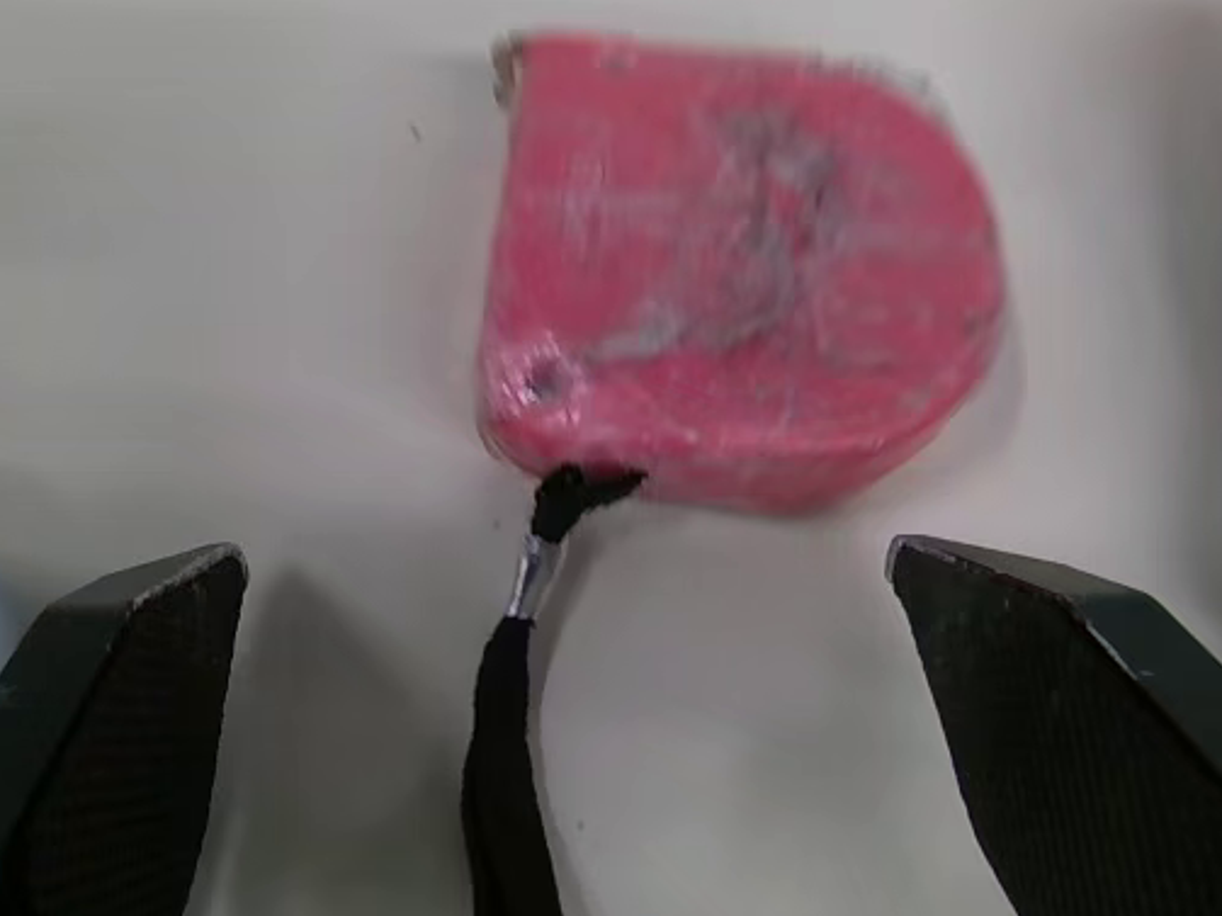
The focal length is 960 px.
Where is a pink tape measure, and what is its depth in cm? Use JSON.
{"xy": [739, 275], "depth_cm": 10.5}
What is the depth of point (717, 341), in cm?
10.3
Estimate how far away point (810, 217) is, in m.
0.108
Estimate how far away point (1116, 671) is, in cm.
6.6
